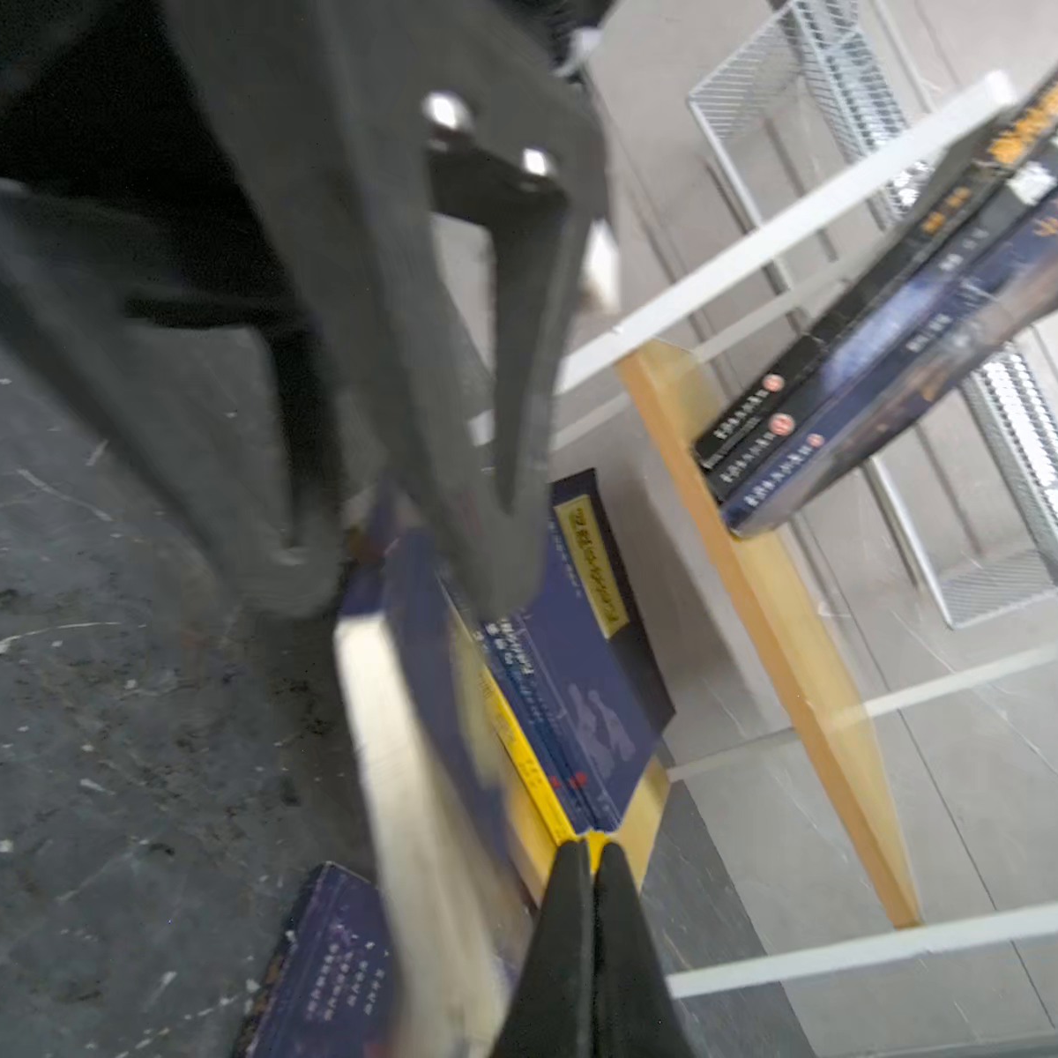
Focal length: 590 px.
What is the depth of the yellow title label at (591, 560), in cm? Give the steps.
True size ≈ 9.2 cm
Edge pixels: (570, 499), (616, 631)
Apparent size = √((616 - 570)² + (631 - 499)²) = 140 px
Depth = focal length · true size / apparent size = 590 · 9.2 / 140 = 38.8 cm
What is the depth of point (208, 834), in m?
0.23
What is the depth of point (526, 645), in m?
0.33
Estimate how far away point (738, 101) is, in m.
0.49
